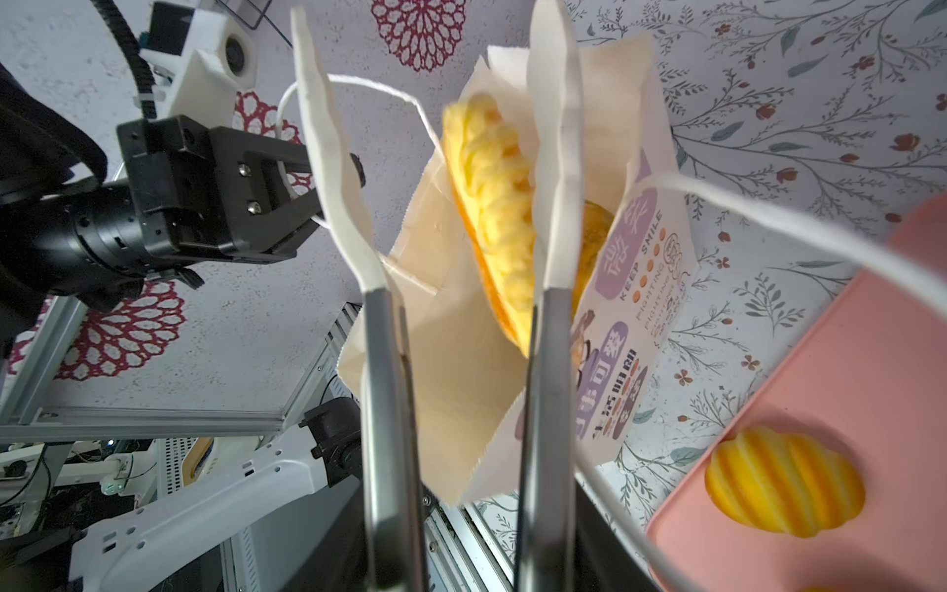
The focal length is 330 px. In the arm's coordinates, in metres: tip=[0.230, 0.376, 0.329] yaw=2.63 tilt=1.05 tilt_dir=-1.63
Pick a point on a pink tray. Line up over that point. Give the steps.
Pink tray: at (856, 389)
Spot straight below the gripper: (659, 455)
Offset right in the image ≈ 0.148 m
Offset up in the image ≈ 0.043 m
Image right, in the arm's axes = (cos(yaw), sin(yaw)) = (cos(2.63), sin(2.63)) = (-0.872, 0.490)
Image up, in the arm's axes = (-sin(yaw), cos(yaw)) = (-0.490, -0.872)
Move = offset right × image right + offset up × image up = 0.148 × (-0.872, 0.490) + 0.043 × (-0.490, -0.872) = (-0.150, 0.035) m
New position = tip + move = (0.230, 0.376) + (-0.150, 0.035) = (0.080, 0.411) m
Distance to move = √((-0.150)² + 0.035²) = 0.154 m
Lined up to begin with (within 0.02 m)? 0.154 ≥ 0.02, so no
